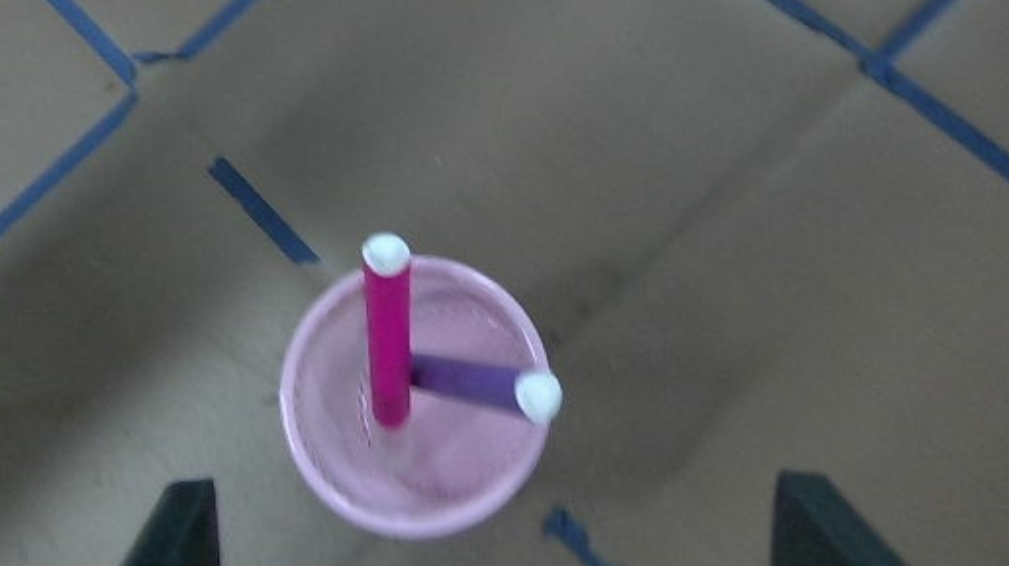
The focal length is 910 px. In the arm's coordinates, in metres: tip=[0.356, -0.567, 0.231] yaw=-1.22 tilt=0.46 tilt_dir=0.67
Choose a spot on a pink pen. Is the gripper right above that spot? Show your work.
Pink pen: pixel (386, 255)
Spot straight below the gripper: (541, 491)
Error right in the picture ≈ -0.041 m
Error up in the picture ≈ 0.071 m
Picture right, in the arm's axes = (cos(yaw), sin(yaw)) = (cos(-1.22), sin(-1.22)) = (0.344, -0.939)
Picture up, in the arm's axes = (-sin(yaw), cos(yaw)) = (0.939, 0.344)
Move = error right × picture right + error up × picture up = -0.041 × (0.344, -0.939) + 0.071 × (0.939, 0.344) = (0.053, 0.063) m
Goal = tip + move = (0.356, -0.567) + (0.053, 0.063) = (0.409, -0.504) m
Length of the move = √(0.053² + 0.063²) = 0.082 m
Lined up (within 0.02 m)? 0.082 ≥ 0.02, so no
